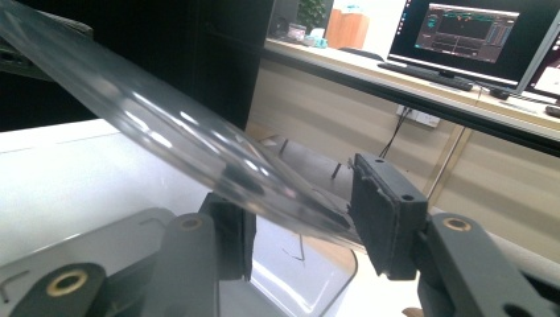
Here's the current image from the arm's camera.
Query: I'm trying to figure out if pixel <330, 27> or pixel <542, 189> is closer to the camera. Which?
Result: pixel <542, 189>
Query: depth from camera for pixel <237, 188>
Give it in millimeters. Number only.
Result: 80
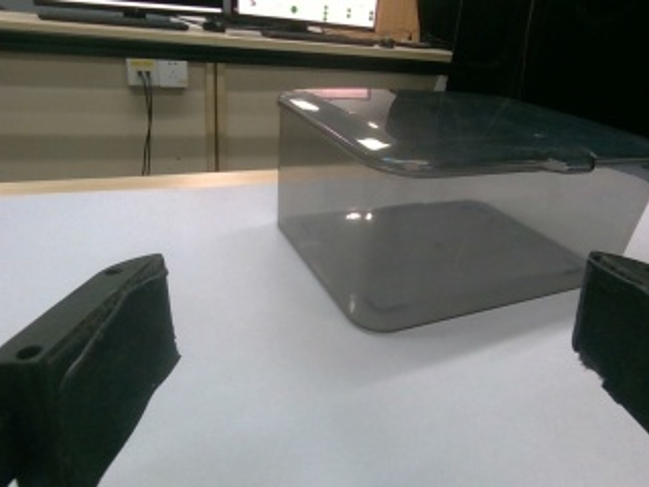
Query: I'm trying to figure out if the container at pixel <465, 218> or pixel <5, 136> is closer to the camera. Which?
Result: container at pixel <465, 218>
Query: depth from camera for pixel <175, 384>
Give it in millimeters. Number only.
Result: 204
